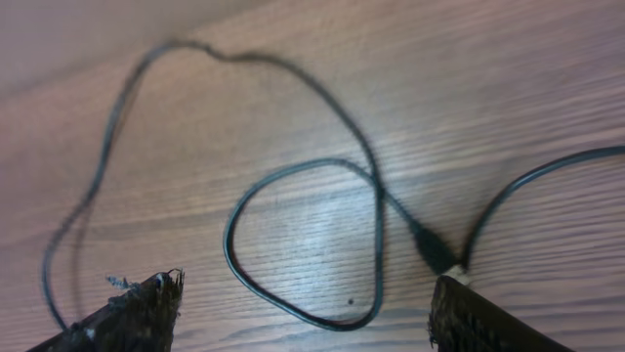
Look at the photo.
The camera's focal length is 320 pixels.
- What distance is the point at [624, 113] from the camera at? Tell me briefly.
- Looks like 19.4 cm.
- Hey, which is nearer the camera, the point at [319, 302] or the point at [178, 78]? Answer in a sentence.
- The nearer one is the point at [319, 302].
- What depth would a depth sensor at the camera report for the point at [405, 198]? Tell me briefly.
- Depth: 22.1 cm.
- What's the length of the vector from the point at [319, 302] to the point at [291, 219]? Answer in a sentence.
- It comes to 6.3 cm.
